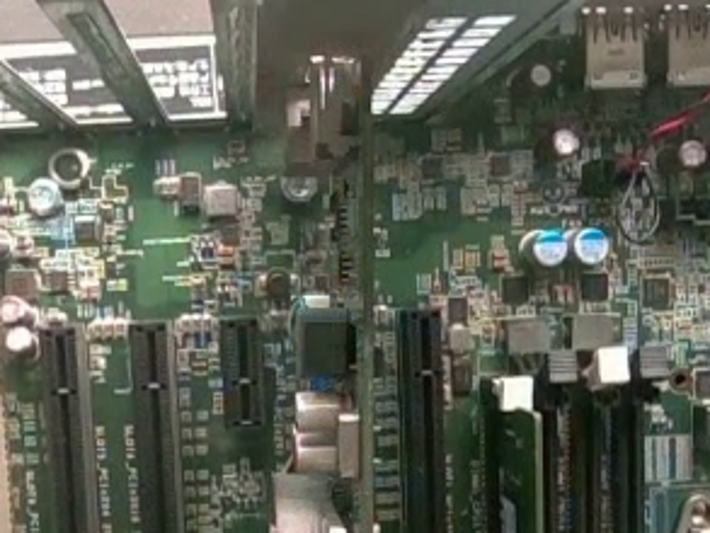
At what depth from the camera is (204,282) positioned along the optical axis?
220 mm

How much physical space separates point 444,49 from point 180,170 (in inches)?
3.50

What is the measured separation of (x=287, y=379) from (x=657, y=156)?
99 mm

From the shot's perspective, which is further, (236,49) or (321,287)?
(321,287)

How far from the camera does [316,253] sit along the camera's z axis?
22.3cm

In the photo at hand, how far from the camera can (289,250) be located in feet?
0.729

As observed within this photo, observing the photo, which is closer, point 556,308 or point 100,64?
point 100,64

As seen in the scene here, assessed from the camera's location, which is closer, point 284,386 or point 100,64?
point 100,64

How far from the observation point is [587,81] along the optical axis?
21.5cm

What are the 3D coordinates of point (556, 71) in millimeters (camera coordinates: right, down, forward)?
(44, -43, 222)

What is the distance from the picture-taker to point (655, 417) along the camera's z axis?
0.231m

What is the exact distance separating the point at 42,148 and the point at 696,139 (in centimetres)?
14.8

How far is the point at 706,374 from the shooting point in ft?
0.763

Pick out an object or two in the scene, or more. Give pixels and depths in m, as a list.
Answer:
- green motherboard [175, 238]: 0.220 m

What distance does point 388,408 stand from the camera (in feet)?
0.734

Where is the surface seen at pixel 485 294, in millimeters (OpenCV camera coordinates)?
(30, 7, 227)

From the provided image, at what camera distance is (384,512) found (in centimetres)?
22.4
